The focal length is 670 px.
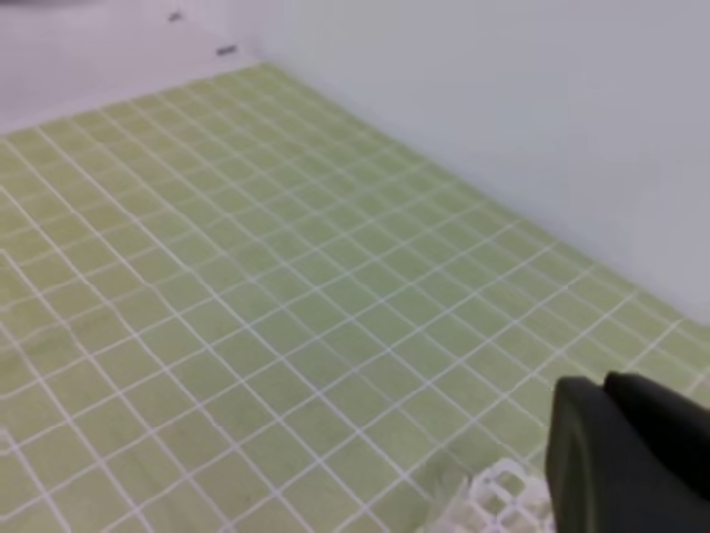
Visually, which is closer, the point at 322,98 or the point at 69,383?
the point at 69,383

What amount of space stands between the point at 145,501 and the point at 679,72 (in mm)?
533

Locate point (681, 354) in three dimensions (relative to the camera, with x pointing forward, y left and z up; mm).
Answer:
(602, -300, -61)

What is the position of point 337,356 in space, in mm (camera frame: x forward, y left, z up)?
(559, 4, -59)

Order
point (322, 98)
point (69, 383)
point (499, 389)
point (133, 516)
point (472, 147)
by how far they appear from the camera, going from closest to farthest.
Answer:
point (133, 516) → point (69, 383) → point (499, 389) → point (472, 147) → point (322, 98)

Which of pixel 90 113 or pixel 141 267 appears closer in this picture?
pixel 141 267

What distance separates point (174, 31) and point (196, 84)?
22.1cm

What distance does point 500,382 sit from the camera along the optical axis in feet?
1.823

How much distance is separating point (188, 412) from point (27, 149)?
0.416 metres

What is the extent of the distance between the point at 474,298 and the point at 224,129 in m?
0.385

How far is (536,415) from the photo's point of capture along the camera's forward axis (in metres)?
0.533

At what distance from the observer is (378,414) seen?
51.8 cm

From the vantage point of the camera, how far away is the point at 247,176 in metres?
0.750

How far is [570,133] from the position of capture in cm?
66.8

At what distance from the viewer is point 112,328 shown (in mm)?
559

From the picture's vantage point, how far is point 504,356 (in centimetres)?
57.9

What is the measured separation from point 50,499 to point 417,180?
0.509 metres

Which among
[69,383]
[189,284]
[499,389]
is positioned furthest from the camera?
[189,284]

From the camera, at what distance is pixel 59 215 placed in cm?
66.4

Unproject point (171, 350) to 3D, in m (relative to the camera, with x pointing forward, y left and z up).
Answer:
(0.547, 0.139, -0.052)

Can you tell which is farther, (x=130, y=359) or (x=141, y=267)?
(x=141, y=267)

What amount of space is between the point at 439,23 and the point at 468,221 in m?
0.215

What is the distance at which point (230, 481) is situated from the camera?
46.4 cm
